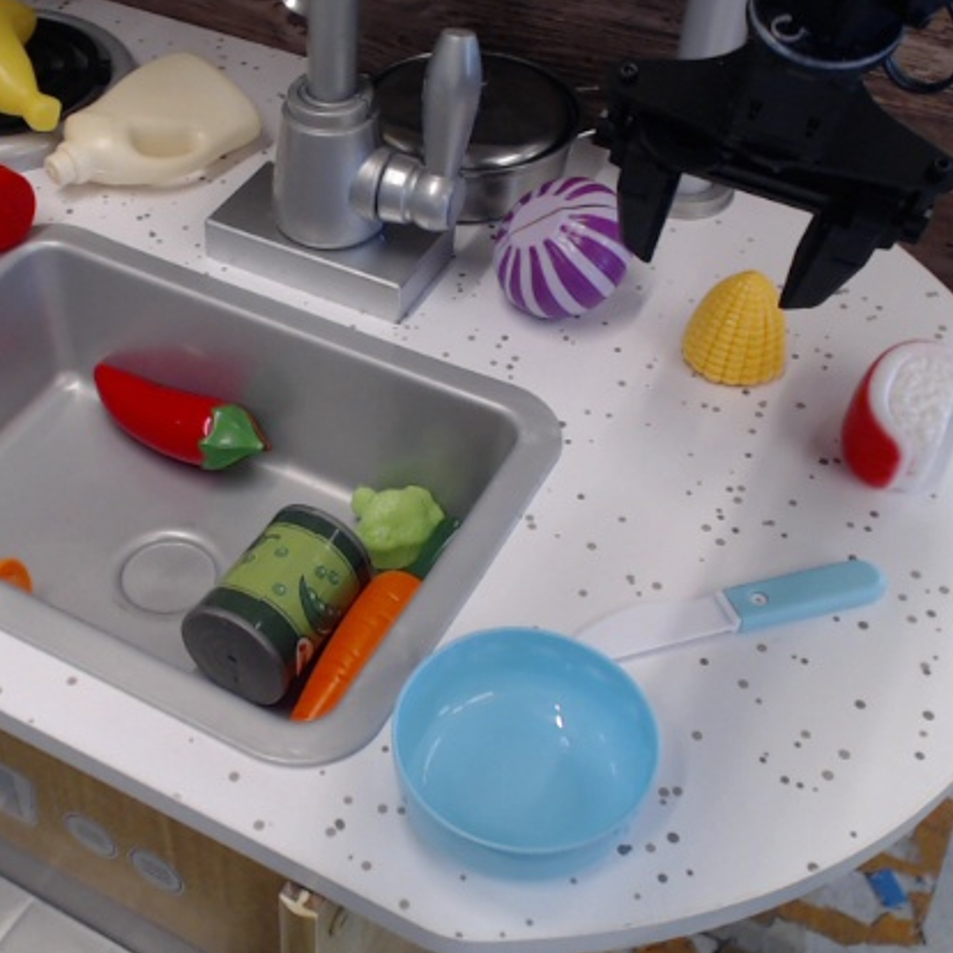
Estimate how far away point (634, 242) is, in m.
0.455
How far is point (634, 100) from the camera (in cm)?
40.9
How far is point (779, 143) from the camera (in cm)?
39.7
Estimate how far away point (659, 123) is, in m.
0.418
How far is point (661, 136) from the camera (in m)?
0.420
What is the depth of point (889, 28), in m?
0.361
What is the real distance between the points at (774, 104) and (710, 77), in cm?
3.3
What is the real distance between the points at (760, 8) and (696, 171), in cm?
7.0
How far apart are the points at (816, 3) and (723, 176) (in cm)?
7.9
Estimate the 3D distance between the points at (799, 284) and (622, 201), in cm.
6.2
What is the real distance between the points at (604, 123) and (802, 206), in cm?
6.5
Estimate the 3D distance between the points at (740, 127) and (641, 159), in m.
0.032
